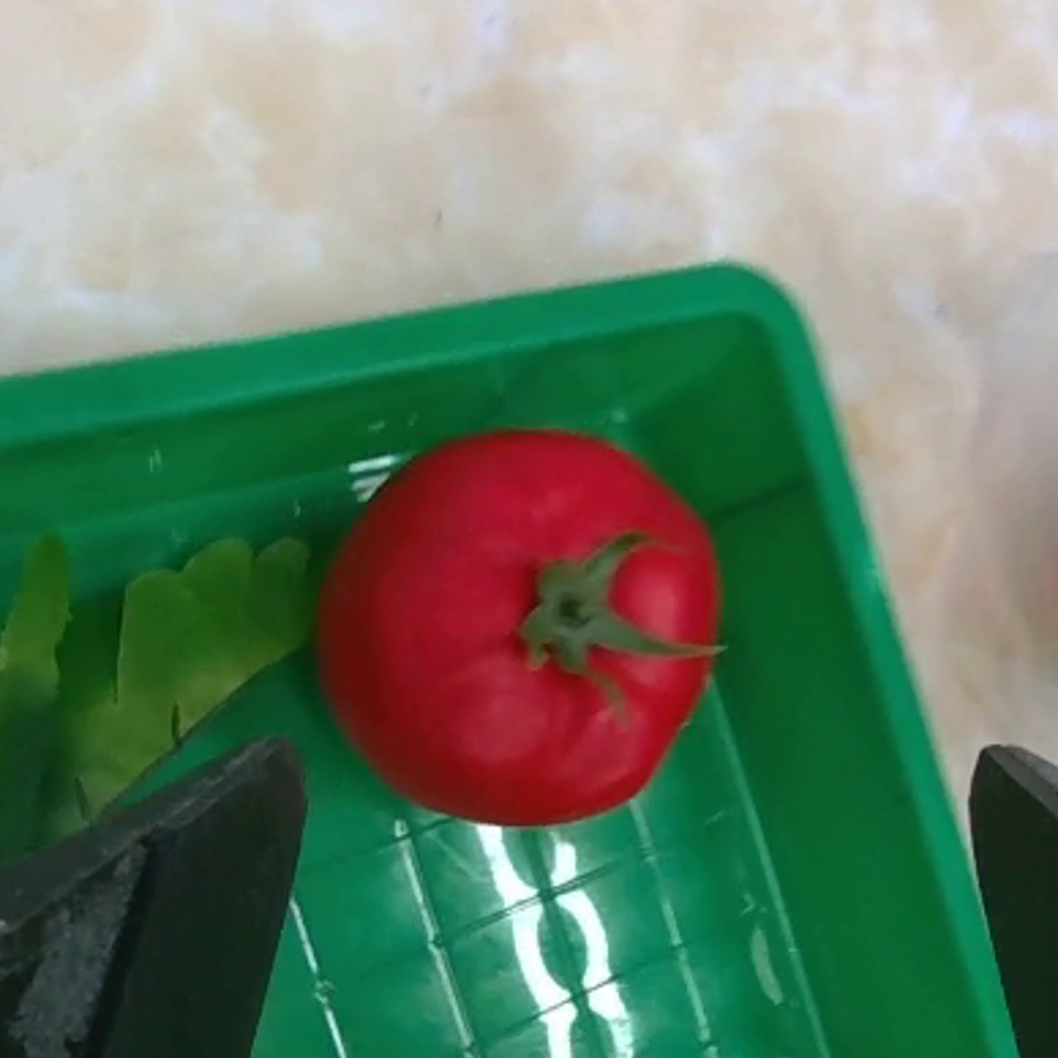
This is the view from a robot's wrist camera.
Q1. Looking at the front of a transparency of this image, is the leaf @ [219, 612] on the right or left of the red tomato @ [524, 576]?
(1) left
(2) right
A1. (1)

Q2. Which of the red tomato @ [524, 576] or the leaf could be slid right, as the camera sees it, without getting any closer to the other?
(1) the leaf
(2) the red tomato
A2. (2)

